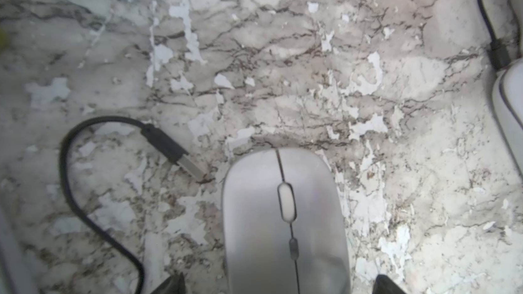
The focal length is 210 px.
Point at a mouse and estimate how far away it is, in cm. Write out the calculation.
Pixel: (284, 232)
Endpoints: (225, 254), (347, 245)
Span in the image = sqrt((347 - 225)**2 + (254 - 245)**2) = 122 px
Physical span ~ 5.7 cm
Distance = focal length * physical span / span in the image = 210 * 5.7 / 122 = 9.8 cm
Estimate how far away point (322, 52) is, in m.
0.121
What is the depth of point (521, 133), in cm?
13.6
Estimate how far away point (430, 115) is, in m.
0.139
